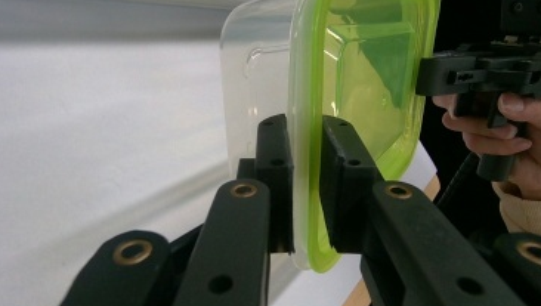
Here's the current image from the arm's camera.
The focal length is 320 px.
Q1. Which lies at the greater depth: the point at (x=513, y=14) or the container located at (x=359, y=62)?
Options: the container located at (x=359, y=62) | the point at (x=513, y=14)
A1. the point at (x=513, y=14)

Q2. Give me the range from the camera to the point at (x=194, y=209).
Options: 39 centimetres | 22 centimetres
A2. 22 centimetres

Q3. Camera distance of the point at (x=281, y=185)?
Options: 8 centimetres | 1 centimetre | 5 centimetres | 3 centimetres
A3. 8 centimetres

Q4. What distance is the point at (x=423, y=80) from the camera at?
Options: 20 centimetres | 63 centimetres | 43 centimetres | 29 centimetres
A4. 20 centimetres

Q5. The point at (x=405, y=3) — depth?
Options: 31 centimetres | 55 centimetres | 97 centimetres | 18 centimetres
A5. 18 centimetres

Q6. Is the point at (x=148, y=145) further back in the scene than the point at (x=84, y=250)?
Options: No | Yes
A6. Yes

